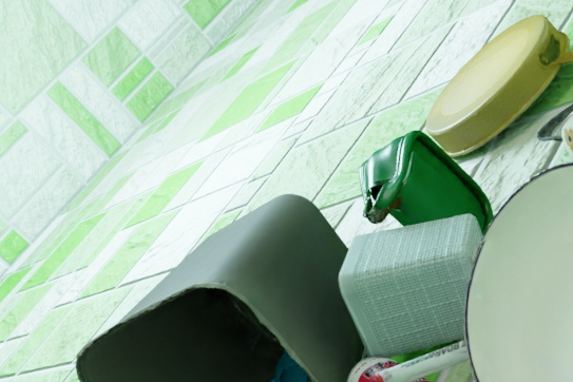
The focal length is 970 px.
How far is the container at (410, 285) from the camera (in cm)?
82.5
